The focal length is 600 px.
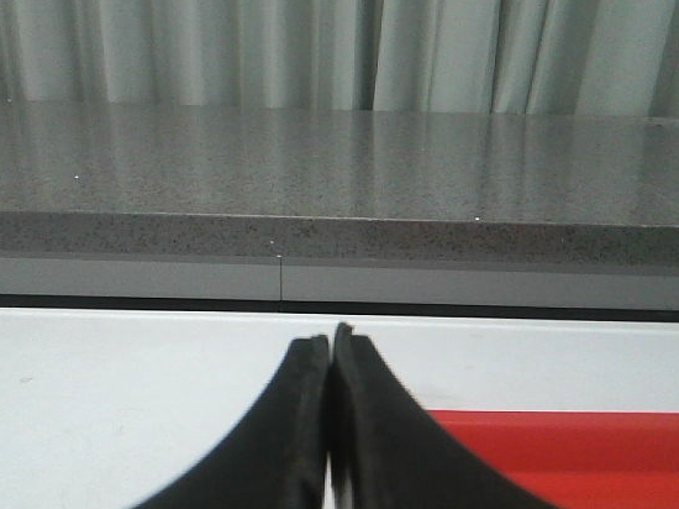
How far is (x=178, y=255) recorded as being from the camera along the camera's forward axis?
1.839ft

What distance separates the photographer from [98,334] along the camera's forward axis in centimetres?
53.7

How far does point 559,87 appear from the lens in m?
1.138

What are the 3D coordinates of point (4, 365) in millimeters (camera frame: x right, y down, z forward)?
(-269, 89, 489)

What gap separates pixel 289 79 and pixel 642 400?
86.0 centimetres

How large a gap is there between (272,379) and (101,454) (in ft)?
1.134

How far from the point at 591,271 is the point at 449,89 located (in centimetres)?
64.7

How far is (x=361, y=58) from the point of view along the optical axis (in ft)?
3.645

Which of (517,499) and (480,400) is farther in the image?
(480,400)

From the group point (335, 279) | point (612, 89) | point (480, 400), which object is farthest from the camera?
point (612, 89)

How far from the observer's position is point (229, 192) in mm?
616

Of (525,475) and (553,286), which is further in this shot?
(553,286)

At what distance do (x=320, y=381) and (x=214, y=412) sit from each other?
0.360 meters

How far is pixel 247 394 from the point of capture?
0.460m

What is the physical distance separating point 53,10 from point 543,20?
0.881 meters

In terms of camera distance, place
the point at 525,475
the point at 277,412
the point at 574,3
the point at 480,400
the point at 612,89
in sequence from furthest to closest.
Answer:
1. the point at 612,89
2. the point at 574,3
3. the point at 480,400
4. the point at 525,475
5. the point at 277,412

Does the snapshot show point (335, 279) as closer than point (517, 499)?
No

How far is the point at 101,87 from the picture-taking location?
3.738ft

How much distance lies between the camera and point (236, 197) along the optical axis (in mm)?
598

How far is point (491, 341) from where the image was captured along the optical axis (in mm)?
542

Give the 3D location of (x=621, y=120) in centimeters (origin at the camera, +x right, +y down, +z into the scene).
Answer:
(47.4, -22.5, 102.6)

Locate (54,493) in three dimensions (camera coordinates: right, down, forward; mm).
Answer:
(-170, 142, 366)

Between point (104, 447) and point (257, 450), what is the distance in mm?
369
